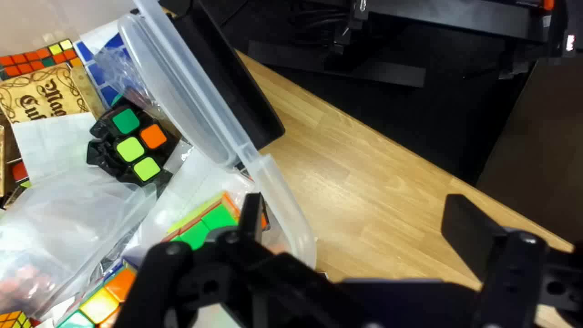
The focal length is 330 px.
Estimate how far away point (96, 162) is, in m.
0.268
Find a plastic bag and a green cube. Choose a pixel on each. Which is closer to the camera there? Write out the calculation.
Plastic bag: at (71, 215), depth ≈ 28.3 cm
Green cube: at (219, 219), depth ≈ 23.8 cm
Comparison: 23.8 < 28.3
Closer: green cube
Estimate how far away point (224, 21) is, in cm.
118.6
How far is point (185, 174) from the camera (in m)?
0.286
